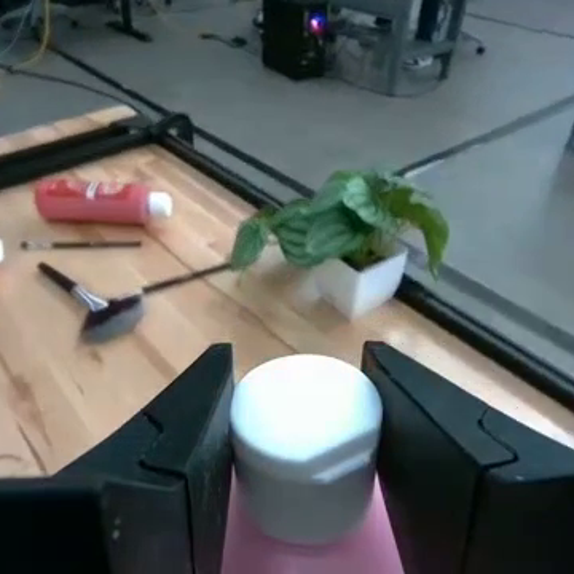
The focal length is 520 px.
1. Looking at the picture, what's the actual width of the red bottle at (72, 200)?
around 4.8 cm
2. Which of the two, the red bottle at (72, 200) or the plant, is further from the camera?
the red bottle
3. Tell me how long the red bottle at (72, 200) is, end to end.
around 16.5 cm
4. how far is the plant at (345, 225) from the red bottle at (72, 200) in real life
around 35.6 cm
